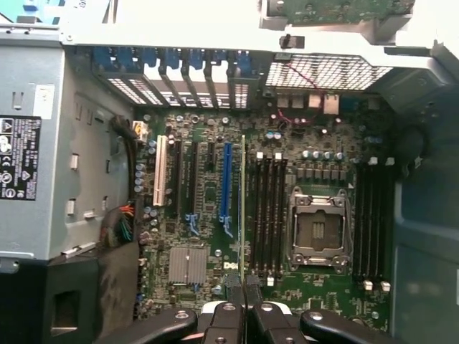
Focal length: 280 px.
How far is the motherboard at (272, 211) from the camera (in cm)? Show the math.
Actual size ≈ 29.8 cm
Edges: (144, 208), (386, 214)
Size in pixels = √((386 - 144)² + (214 - 208)²) = 242 px
Depth = focal length · actual size / size in pixels = 280 · 29.8 / 242 = 34.5 cm
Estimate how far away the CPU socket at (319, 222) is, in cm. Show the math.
Actual size ≈ 8.3 cm
Edges: (317, 265), (321, 197)
Size in pixels = √((321 - 317)² + (265 - 197)²) = 68 px
Depth = focal length · actual size / size in pixels = 280 · 8.3 / 68 = 34.2 cm
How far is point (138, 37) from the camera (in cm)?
20.9
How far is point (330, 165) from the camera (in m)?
0.349
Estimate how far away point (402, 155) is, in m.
0.331
